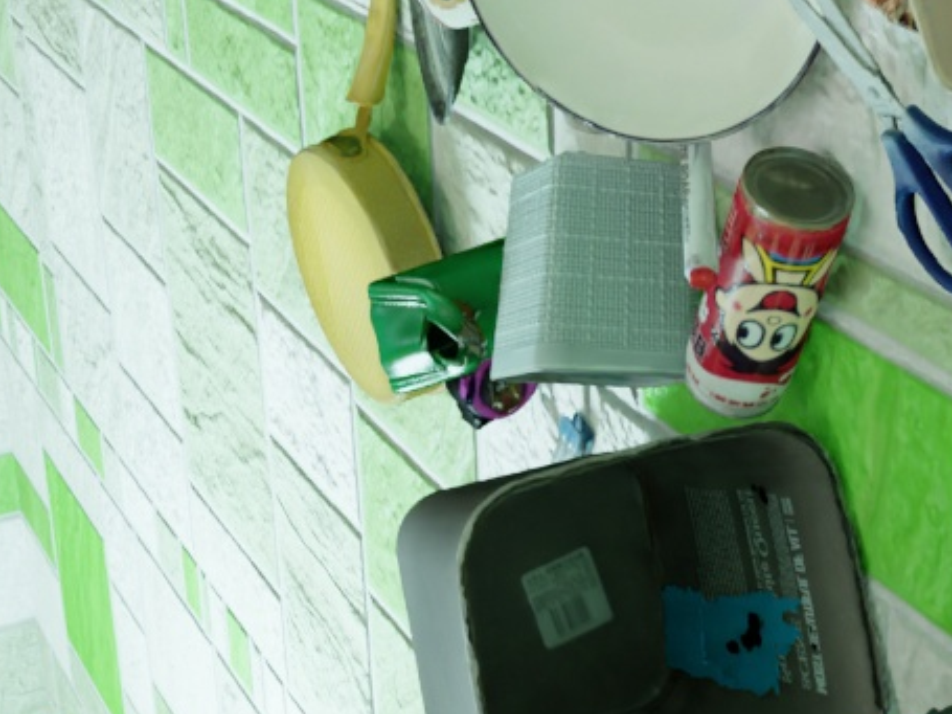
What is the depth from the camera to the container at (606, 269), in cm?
98.4
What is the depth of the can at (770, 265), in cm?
89.9
